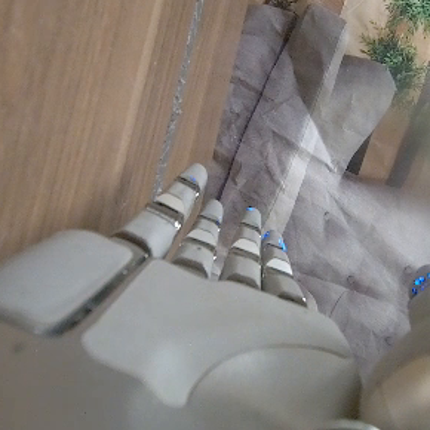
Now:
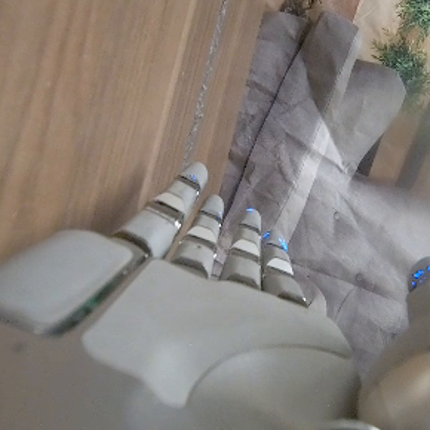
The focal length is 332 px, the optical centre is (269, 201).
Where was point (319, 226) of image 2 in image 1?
[308, 227]
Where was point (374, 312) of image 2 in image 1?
[366, 315]
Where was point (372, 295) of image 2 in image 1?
[365, 298]
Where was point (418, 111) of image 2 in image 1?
[409, 107]
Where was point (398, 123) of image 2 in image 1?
[388, 120]
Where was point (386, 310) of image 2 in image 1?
[378, 313]
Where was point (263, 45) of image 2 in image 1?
[248, 39]
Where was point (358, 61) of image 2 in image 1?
[345, 56]
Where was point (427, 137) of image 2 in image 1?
[418, 133]
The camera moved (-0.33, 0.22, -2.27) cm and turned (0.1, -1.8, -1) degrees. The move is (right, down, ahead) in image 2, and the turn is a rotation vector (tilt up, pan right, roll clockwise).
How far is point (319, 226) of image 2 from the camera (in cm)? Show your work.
Same point in image 1: (308, 227)
Lens distortion: small
With the camera's turn undone = (308, 227) rotated by (-0.1, 1.8, 1) degrees = (318, 228)
Disparity in y = 228 - 226 = 2 px, too small to triangulate
Depth ~ 54.9 cm
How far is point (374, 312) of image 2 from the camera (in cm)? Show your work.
Same point in image 1: (366, 315)
Lens distortion: small, but non-square pixels can throw off triangulation
Depth ~ 54.5 cm
